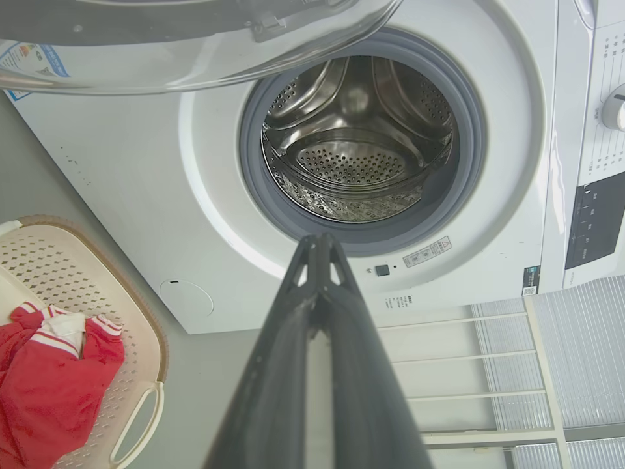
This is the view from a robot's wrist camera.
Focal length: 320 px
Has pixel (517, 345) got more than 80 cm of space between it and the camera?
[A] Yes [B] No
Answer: A
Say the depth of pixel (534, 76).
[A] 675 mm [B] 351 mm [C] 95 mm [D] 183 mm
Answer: B
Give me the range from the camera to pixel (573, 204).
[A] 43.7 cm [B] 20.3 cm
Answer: A
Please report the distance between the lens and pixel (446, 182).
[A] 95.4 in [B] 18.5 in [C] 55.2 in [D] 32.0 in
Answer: B
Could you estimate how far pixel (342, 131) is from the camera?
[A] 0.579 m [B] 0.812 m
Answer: B
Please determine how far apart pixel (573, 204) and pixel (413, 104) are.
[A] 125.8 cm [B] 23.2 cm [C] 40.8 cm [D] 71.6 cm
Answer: C
